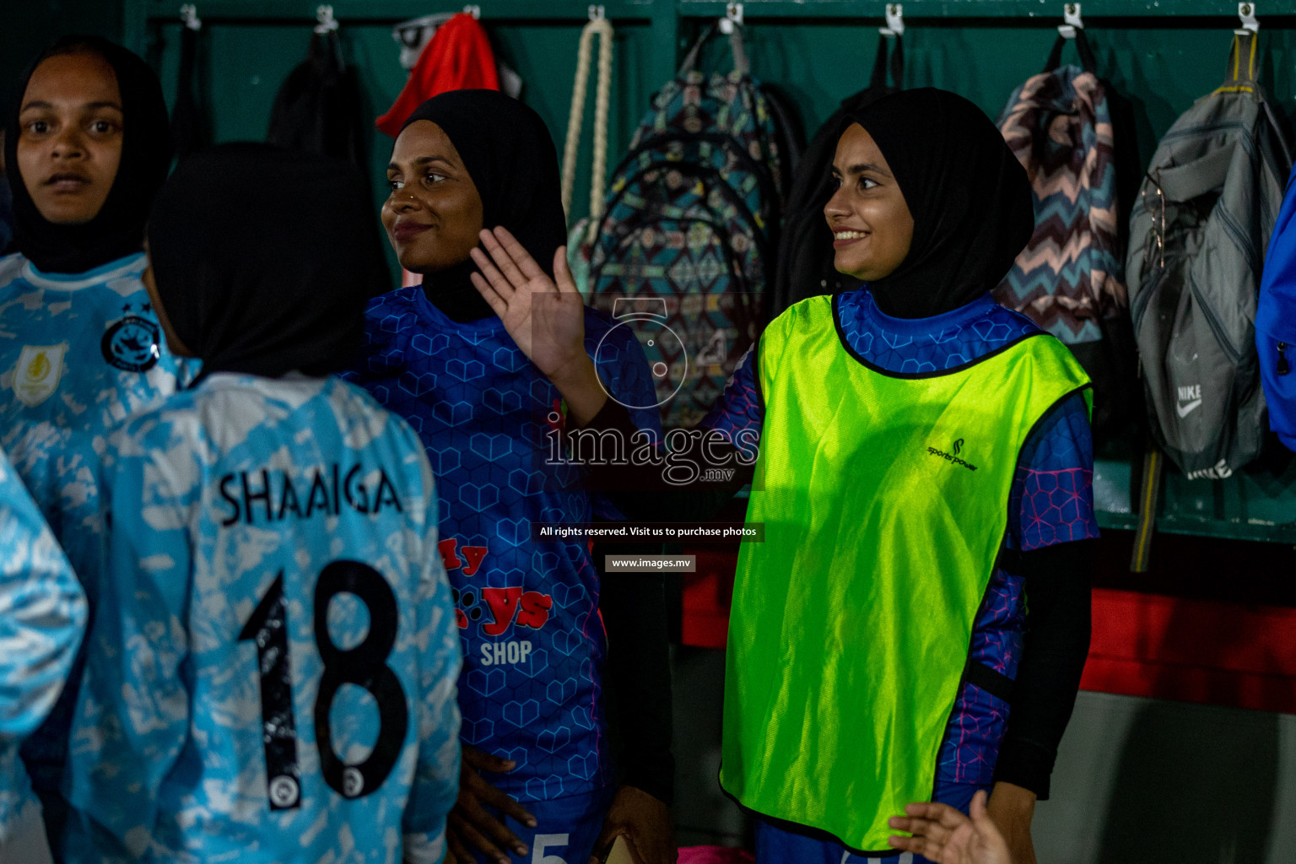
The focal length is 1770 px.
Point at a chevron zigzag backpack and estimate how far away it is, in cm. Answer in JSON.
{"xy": [1076, 229], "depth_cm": 215.2}
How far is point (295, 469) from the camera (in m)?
1.34
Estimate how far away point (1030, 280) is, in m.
2.16
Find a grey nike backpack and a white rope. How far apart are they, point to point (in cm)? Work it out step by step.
Grey nike backpack: pixel (1206, 271), depth: about 208.3 cm
White rope: pixel (599, 116), depth: about 239.7 cm
Offset in the image plane: about 76.4 cm
Depth offset = 239.7 - 208.3 = 31.4 cm
Straight-line distance = sqrt(offset in the image plane^2 + depth offset^2) = sqrt(76.4^2 + 31.4^2) = 82.6 cm
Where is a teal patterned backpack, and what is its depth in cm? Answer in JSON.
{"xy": [693, 234], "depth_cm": 223.6}
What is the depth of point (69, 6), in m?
2.46
